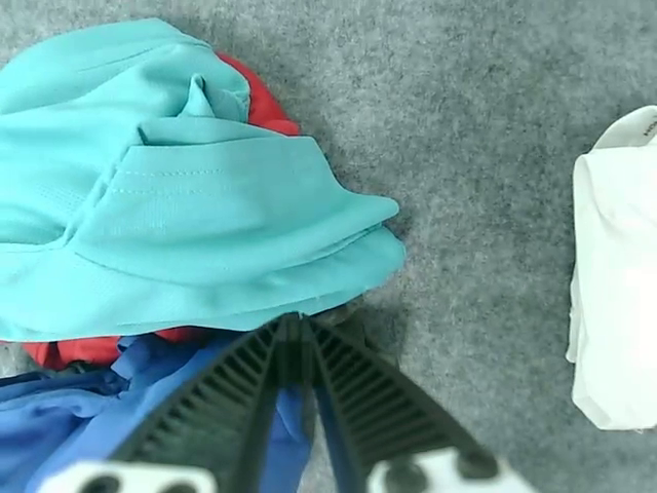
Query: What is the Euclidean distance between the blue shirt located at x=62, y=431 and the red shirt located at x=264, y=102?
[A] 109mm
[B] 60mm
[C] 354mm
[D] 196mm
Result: D
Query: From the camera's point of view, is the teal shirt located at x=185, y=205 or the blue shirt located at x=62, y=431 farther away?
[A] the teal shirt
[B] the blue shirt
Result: B
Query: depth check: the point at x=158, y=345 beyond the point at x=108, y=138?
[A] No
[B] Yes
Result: B
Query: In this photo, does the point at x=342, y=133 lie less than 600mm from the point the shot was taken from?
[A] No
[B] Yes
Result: B
